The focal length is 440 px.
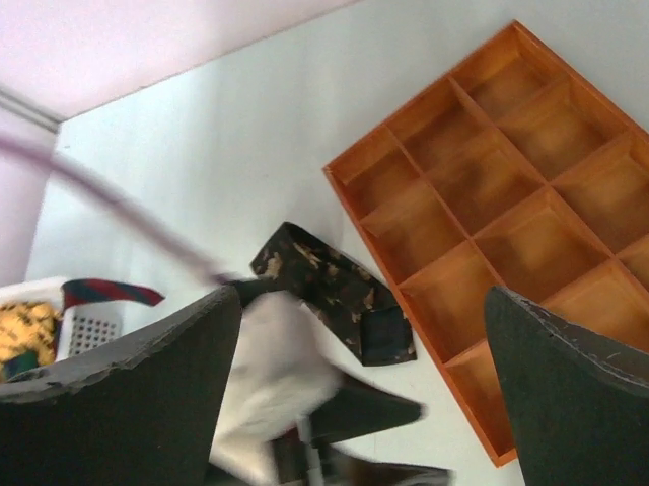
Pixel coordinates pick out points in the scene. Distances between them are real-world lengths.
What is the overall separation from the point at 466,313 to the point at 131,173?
60.5cm

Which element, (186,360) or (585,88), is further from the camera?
(585,88)

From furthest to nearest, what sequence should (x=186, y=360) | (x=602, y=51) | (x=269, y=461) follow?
1. (x=602, y=51)
2. (x=269, y=461)
3. (x=186, y=360)

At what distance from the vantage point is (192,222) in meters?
0.653

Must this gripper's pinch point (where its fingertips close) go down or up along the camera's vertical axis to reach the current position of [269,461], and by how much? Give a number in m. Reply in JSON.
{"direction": "down", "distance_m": 0.072}

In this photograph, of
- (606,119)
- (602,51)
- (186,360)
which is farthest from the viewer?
(602,51)

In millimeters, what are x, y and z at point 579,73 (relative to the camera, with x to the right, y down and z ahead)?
(246, -164, 399)

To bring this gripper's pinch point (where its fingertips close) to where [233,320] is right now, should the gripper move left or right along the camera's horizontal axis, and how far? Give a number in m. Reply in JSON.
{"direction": "left", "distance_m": 0.041}

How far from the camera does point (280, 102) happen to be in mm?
638

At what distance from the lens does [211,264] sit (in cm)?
61.1

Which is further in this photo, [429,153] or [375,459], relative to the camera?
[429,153]

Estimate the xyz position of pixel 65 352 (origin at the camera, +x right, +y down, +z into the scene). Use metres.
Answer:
(-0.305, 0.130, 0.540)

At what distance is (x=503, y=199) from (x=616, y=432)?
1.322 feet

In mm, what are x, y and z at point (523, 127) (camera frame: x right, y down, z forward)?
(212, -123, 445)

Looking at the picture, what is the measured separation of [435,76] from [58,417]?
53.8 centimetres

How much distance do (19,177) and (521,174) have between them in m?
0.910

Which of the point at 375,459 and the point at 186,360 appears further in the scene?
the point at 375,459

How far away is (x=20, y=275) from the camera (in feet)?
2.746

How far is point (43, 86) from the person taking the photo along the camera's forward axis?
0.847 meters

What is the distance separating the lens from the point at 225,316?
13.7cm

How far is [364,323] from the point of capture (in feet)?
1.513

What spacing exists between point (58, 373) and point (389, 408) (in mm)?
225

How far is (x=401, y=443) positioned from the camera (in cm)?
41.9

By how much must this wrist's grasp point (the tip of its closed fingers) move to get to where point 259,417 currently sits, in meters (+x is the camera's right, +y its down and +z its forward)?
(-0.036, 0.047, 0.016)

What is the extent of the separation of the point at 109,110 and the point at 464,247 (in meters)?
0.743

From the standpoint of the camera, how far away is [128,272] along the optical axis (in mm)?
690

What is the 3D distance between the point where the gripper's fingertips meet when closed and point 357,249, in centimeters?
35.8
